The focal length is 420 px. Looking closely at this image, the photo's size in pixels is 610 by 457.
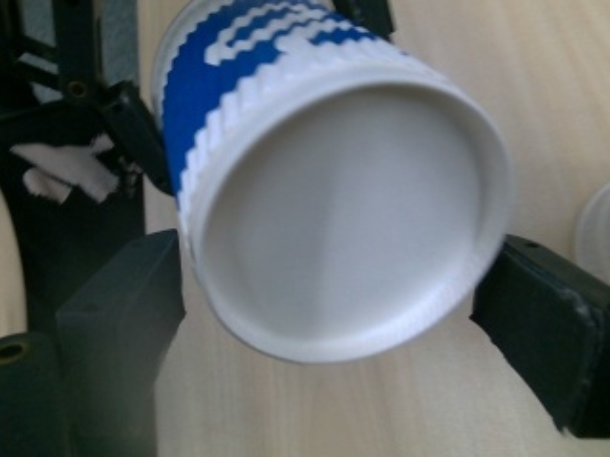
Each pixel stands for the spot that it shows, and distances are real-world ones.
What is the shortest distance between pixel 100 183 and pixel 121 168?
0.018 m

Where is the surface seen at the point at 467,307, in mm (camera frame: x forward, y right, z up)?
(171, 66, -32)

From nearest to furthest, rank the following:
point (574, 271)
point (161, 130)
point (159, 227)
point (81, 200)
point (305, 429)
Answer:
point (574, 271) → point (161, 130) → point (305, 429) → point (159, 227) → point (81, 200)

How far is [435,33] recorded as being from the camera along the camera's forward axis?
0.682 ft

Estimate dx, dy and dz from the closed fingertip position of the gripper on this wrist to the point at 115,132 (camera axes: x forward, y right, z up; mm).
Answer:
(12, -63, 36)

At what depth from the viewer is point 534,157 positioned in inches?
7.37

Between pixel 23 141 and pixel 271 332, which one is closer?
pixel 271 332

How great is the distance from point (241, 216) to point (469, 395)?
13.7cm

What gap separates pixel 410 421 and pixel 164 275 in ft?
0.404

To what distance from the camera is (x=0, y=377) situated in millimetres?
54

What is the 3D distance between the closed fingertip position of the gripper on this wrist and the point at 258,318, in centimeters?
3.7

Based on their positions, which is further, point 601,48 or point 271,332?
point 601,48

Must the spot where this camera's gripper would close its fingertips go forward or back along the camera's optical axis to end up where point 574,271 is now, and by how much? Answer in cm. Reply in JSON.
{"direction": "back", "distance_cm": 3.3}

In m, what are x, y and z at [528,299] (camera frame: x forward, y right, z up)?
(0.082, 0.043, -0.014)

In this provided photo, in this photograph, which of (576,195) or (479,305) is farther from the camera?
(576,195)

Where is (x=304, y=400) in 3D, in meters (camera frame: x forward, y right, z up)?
(0.165, 0.000, -0.069)

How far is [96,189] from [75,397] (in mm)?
263

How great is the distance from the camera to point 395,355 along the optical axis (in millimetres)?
168

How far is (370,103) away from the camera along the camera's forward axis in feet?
0.218

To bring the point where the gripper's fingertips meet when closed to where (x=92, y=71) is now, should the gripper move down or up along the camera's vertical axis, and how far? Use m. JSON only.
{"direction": "up", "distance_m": 0.051}

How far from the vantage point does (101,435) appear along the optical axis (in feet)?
0.217

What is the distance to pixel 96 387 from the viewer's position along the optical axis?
0.064 meters

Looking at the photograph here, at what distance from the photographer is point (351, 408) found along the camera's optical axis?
164 mm

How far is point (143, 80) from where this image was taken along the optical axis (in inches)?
8.20

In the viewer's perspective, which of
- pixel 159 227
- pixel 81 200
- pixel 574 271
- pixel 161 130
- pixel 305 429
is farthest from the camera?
pixel 81 200

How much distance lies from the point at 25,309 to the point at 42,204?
76 millimetres

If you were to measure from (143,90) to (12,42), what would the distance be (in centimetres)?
10.4
